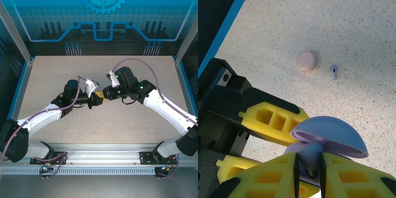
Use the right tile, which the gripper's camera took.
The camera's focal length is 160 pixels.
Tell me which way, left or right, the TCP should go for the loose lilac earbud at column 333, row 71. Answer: Right
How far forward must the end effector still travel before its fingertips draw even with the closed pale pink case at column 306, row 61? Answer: About 307 mm
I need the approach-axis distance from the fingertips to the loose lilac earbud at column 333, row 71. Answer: About 274 mm
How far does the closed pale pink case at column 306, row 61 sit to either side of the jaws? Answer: 4 mm to the left
